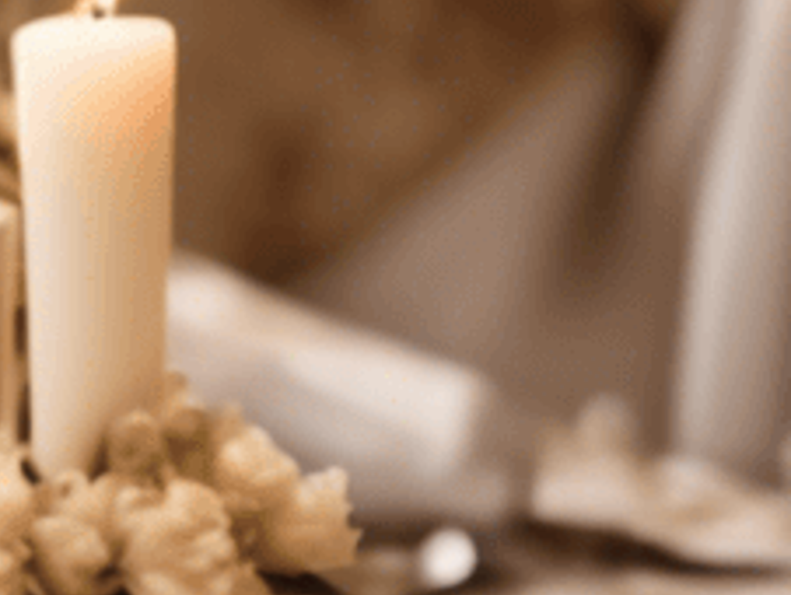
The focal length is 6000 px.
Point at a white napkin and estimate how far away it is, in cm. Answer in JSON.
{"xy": [355, 404], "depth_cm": 210.9}
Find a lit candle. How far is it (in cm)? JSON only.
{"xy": [92, 211], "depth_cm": 147.3}
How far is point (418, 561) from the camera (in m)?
2.057
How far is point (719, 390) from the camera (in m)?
2.511
